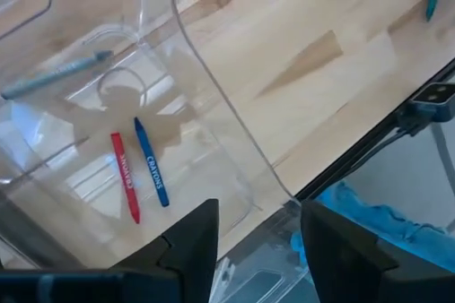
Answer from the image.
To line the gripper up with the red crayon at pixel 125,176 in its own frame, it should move 5in left and 2in down.
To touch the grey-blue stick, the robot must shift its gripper 6in left, 2in up and 6in forward.
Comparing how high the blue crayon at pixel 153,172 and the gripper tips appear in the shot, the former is higher.
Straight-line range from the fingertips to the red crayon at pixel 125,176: 8in.
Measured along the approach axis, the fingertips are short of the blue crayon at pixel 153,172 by 6in.
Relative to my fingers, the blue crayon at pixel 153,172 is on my left.
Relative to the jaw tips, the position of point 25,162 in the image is higher.
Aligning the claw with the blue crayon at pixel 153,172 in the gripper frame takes 4in left and 2in down.
